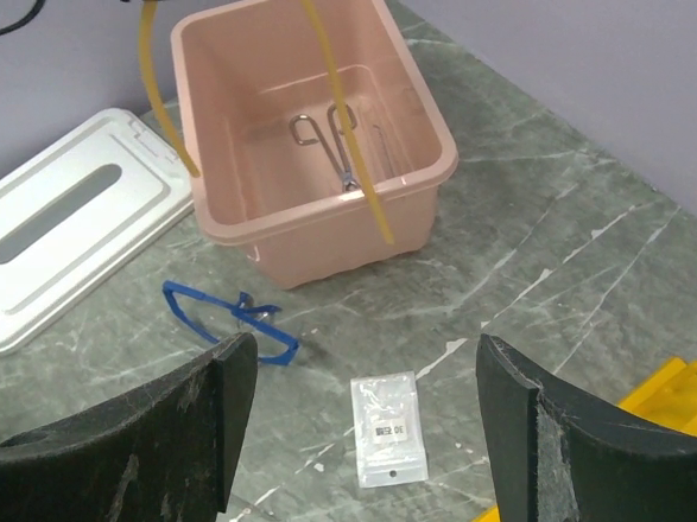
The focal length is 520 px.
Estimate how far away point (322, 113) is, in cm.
63.9
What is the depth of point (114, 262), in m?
0.556
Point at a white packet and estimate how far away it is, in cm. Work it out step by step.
Location: (392, 463)
Edges: (380, 377), (394, 484)
Apparent size = sqrt((394 - 380)**2 + (484 - 377)**2) = 108 px
Physical size ~ 9.4 cm
Depth = focal length * physical size / apparent size = 520 * 9.4 / 108 = 45.3 cm
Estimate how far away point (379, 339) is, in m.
0.497
